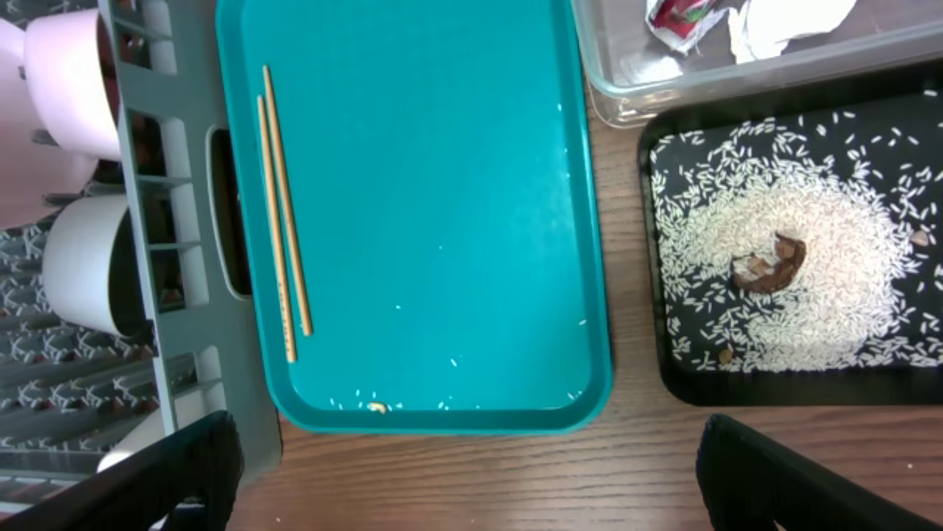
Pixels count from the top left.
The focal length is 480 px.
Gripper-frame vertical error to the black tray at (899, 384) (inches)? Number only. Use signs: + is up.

-4.6

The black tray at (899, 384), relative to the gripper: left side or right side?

right

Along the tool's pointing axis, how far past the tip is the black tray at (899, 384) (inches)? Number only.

6.5

